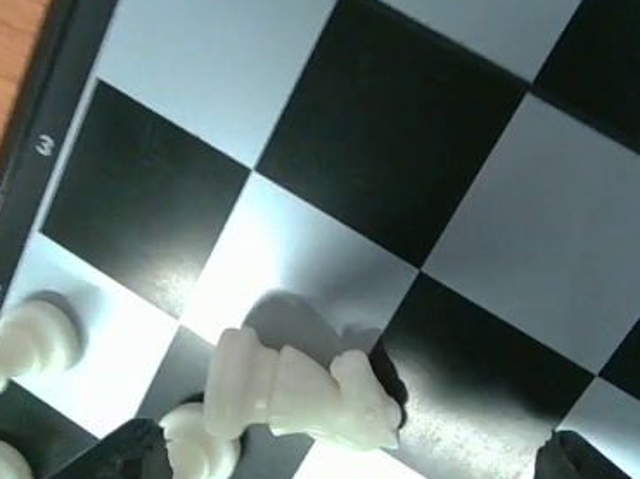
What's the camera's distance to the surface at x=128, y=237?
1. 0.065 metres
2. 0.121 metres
2. 0.121 metres
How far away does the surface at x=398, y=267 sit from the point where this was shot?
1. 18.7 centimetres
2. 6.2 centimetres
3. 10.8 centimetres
3. 10.8 centimetres
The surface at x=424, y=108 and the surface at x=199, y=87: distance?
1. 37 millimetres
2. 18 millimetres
1. 37 millimetres
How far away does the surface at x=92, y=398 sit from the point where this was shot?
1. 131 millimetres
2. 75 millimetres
1. 131 millimetres
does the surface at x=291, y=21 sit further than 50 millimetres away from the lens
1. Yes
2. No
1. Yes
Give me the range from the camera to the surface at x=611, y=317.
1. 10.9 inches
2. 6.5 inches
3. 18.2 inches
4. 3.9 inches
4. 3.9 inches
